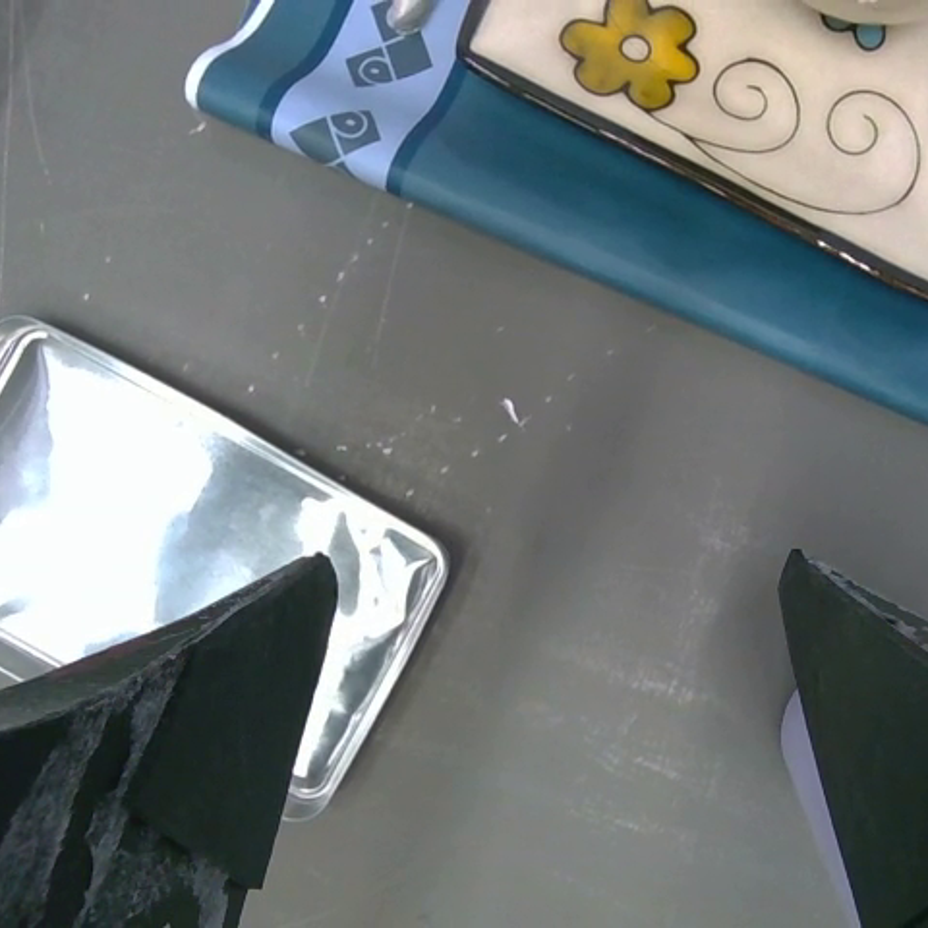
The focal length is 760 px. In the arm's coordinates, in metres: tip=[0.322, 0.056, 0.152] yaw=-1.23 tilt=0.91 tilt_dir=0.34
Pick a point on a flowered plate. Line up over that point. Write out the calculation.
Flowered plate: pixel (909, 145)
Spot straight below the gripper: (561, 538)
Offset right in the image ~ 0.124 m
Offset up in the image ~ 0.142 m
Image right, in the arm's axes = (cos(yaw), sin(yaw)) = (cos(-1.23), sin(-1.23)) = (0.334, -0.942)
Image up, in the arm's axes = (-sin(yaw), cos(yaw)) = (0.942, 0.334)
Move = offset right * image right + offset up * image up = 0.124 * (0.334, -0.942) + 0.142 * (0.942, 0.334) = (0.175, -0.069) m
New position = tip + move = (0.322, 0.056) + (0.175, -0.069) = (0.497, -0.013) m
Distance to move = sqrt(0.175**2 + (-0.069)**2) = 0.188 m
Lined up already (within 0.02 m)? 0.188 >= 0.02, so no
